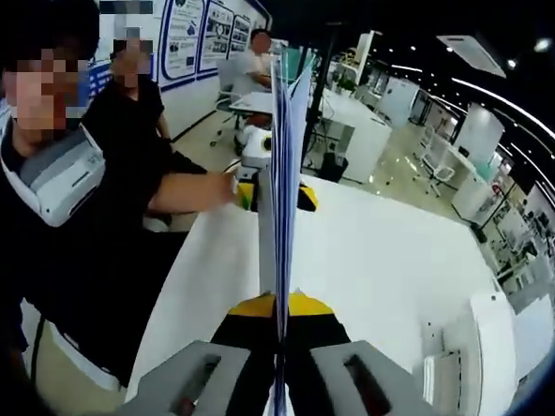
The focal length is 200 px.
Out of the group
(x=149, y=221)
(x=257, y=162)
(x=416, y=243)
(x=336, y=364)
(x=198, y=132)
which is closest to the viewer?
(x=336, y=364)

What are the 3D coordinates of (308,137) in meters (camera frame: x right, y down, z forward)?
(0.150, -0.339, 0.896)

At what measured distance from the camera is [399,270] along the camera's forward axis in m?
0.43

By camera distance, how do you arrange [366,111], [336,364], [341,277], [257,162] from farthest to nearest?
[366,111] > [341,277] > [257,162] > [336,364]

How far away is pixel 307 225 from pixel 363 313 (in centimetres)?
25.6

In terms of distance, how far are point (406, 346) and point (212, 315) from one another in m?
0.41

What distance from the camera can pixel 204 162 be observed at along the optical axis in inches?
75.49

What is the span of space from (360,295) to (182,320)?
0.36 metres

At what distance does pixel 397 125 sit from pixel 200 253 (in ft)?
8.21

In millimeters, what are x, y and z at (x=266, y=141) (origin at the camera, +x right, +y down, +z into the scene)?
(-18, -108, 310)

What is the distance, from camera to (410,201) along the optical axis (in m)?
2.20

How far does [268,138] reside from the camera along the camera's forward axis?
1.012ft

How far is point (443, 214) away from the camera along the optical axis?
7.218ft

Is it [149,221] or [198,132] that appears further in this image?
[198,132]

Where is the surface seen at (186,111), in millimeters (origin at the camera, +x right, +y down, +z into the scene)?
(-1188, -1238, 2143)

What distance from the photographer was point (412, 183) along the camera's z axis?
261.7 cm

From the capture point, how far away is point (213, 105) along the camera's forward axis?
2.87 meters

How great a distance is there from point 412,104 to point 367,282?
89.79 inches

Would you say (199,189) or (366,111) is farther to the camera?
(366,111)

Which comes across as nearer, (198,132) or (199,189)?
(199,189)

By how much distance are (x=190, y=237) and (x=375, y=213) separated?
54.1 centimetres

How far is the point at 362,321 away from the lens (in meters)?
0.33

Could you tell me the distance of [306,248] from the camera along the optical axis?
0.44 meters
